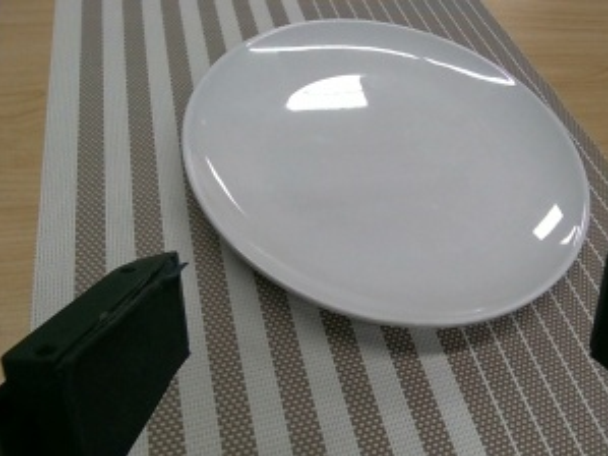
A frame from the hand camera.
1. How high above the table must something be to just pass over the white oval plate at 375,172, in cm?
Its top is 1.9 centimeters up.
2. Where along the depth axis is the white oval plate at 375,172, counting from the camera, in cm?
It's about 22.8 centimeters away.
